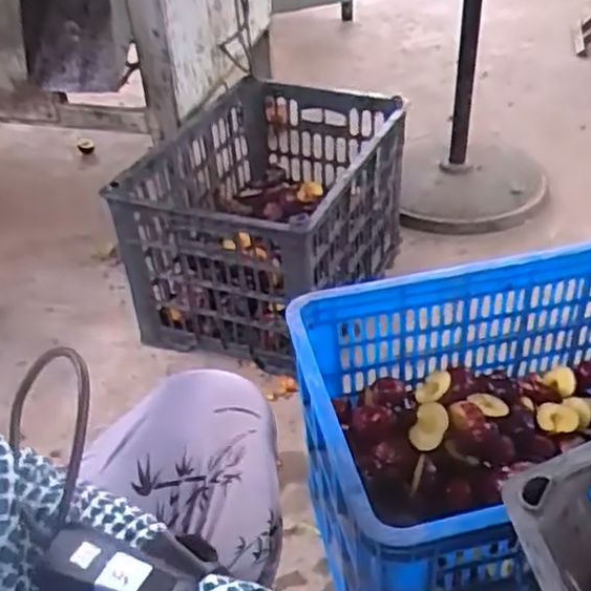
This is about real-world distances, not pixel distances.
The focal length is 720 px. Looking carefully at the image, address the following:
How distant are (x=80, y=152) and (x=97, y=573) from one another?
161.9 cm

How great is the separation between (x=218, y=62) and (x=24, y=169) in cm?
53.5

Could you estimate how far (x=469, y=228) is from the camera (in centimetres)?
152.8

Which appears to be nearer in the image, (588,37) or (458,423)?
(458,423)

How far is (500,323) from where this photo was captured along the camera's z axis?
924 mm

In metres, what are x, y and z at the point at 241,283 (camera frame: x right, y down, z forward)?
(-0.086, -0.015, 1.213)

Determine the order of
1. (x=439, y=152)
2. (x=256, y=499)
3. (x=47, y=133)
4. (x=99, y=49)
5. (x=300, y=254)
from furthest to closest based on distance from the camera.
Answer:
(x=47, y=133)
(x=439, y=152)
(x=99, y=49)
(x=300, y=254)
(x=256, y=499)

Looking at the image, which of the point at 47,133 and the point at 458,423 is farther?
the point at 47,133

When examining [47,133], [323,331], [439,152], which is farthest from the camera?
[47,133]

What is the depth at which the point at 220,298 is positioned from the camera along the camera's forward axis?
48.10 inches

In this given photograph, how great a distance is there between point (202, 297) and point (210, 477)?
72.2 centimetres

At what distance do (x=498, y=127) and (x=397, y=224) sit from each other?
0.63 metres

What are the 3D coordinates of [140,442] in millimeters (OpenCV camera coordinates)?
(-111, 107, 518)

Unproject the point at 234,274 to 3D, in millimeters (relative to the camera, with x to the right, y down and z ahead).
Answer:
(-100, -31, 1236)

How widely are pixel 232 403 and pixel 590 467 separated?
10.38 inches

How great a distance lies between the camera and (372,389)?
2.994 feet

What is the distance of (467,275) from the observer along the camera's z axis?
86.9 centimetres

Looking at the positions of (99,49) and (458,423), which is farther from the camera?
(99,49)

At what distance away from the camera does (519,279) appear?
88.3 cm

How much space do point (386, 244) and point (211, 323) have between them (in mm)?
424

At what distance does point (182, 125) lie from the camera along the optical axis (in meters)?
1.27

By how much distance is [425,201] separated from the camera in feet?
5.10

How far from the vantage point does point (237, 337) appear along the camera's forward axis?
1206mm
